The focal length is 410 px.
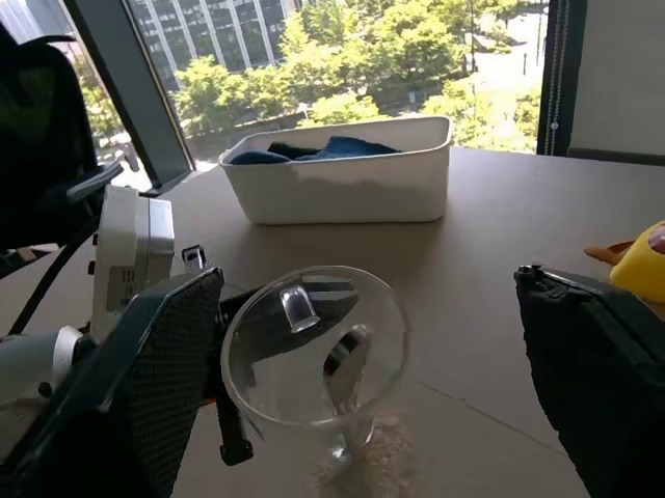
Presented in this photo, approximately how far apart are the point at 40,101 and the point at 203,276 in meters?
1.15

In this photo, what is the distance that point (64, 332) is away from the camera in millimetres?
205

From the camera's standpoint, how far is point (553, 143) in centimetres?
66.7

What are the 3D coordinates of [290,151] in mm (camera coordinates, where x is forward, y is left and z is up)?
(524, 49, 128)

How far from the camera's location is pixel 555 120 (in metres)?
0.65

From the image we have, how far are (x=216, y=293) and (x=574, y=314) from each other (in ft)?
0.25

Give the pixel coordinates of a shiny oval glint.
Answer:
(348, 363)

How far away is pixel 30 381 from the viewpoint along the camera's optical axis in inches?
7.79

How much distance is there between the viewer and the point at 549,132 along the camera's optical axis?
2.195ft

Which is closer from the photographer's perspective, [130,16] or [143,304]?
[143,304]

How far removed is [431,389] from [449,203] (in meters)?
0.26

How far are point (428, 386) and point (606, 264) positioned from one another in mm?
196

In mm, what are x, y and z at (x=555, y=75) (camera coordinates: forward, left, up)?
(636, -354, 278)

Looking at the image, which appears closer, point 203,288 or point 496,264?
point 203,288

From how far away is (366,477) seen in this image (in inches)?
9.39

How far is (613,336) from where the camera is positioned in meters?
0.07

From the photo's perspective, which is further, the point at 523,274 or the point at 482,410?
the point at 482,410

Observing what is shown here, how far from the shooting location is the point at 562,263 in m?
0.35
